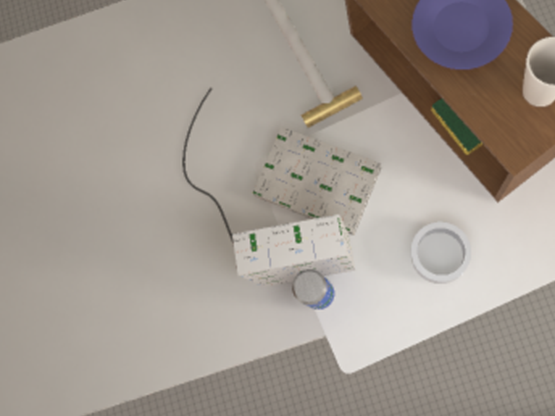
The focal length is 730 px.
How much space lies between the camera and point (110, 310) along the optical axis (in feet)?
4.237

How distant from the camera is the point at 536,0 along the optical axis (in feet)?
6.542

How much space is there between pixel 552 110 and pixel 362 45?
0.388 metres

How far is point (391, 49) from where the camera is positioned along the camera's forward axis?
128.7cm

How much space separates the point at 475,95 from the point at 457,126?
0.152 metres

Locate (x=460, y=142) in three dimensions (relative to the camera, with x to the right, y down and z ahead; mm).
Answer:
(306, -109, 1209)

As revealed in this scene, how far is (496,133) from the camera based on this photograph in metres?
1.046

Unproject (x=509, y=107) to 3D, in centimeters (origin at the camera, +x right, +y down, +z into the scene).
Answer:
(33.8, -14.7, 105.0)

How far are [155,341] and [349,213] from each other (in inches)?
15.47

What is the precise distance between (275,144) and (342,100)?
141 millimetres

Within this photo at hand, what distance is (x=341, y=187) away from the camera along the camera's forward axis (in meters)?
1.236

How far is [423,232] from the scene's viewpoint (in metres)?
1.177

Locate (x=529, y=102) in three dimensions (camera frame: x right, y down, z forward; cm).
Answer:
(36.6, -15.3, 104.1)

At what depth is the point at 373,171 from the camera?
123.2 centimetres

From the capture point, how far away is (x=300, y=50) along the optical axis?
129.9 cm

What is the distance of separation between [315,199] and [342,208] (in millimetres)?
50

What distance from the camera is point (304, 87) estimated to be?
131.1cm
